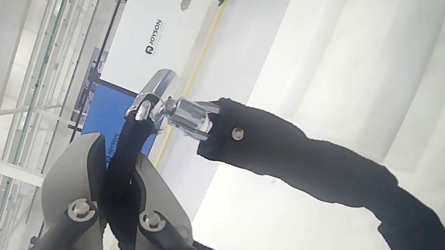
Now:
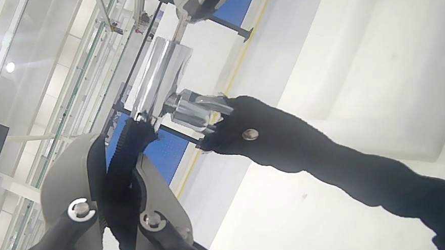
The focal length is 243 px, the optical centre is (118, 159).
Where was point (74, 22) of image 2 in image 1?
out of view
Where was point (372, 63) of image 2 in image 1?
[337, 67]
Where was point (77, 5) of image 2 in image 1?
out of view
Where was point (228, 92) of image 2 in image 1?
[204, 58]
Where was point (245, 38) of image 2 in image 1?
[220, 1]
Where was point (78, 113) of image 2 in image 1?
[51, 83]
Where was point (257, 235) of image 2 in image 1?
[233, 212]
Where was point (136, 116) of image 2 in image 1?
moved
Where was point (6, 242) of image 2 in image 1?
out of view
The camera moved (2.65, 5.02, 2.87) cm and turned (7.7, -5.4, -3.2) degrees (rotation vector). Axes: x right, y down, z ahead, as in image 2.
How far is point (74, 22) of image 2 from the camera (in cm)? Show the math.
In image 1: out of view, so can't triangulate
Depth ≈ 524.5 cm
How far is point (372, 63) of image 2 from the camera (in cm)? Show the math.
In image 1: (337, 67)
Lens distortion: too large to triangulate
Depth ≈ 27.7 cm
